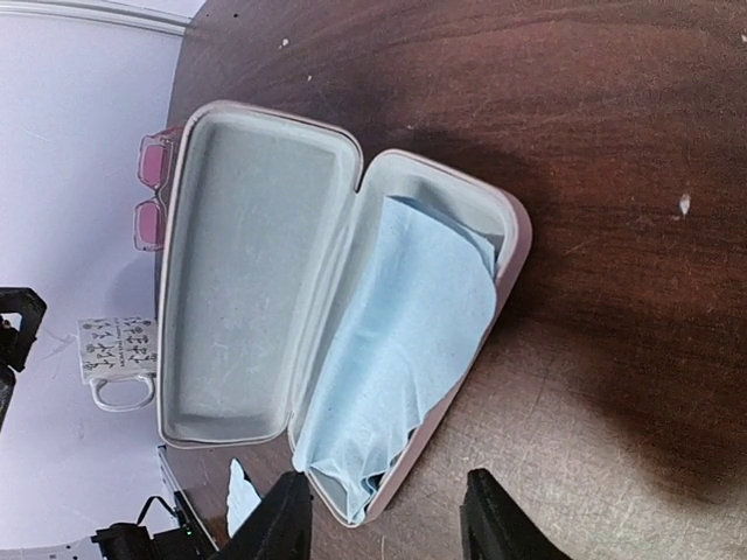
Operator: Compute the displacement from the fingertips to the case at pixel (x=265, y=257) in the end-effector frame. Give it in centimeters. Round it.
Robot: 5 centimetres to the left, 3 centimetres up and 8 centimetres forward in the hand's frame.
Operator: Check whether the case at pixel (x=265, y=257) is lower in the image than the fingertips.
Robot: No.
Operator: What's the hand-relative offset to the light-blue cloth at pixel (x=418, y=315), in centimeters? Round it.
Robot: Should be 1 centimetre to the right, 2 centimetres up and 7 centimetres forward.
